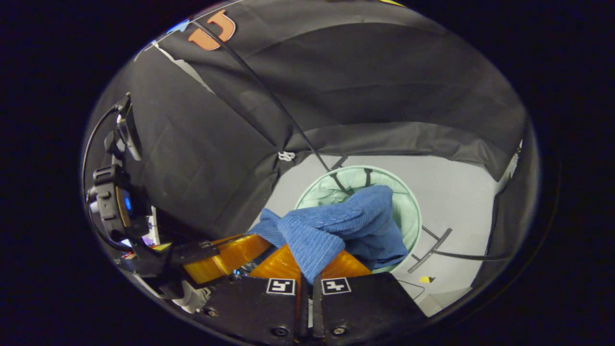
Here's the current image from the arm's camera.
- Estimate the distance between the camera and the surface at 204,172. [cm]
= 86.4
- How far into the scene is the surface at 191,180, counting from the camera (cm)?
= 84.1
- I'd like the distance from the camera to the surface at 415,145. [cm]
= 60.5
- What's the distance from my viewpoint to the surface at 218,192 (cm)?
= 102.9
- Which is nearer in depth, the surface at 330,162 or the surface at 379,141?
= surface at 379,141
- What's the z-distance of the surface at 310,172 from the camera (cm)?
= 94.8
